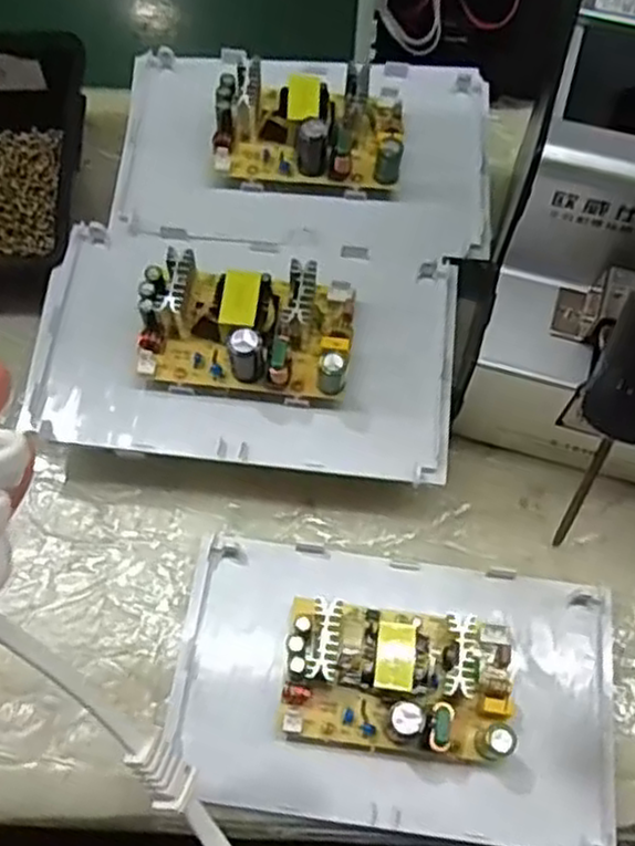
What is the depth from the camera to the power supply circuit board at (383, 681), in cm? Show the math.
Edges: (283, 675), (514, 700)
Physical size across the line of sight ≈ 10.1 cm
Apparent size = √((514 - 283)² + (700 - 675)²) = 232 px
Focal length ≈ 780 px
Depth = focal length × physical size / apparent size = 780 × 10.1 / 232 = 34.0 cm
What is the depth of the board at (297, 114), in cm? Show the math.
Edges: (214, 122), (404, 122)
Physical size across the line of sight ≈ 9.9 cm
Apparent size = 404 - 214 = 190 px
Depth = focal length × physical size / apparent size = 780 × 9.9 / 190 = 40.6 cm
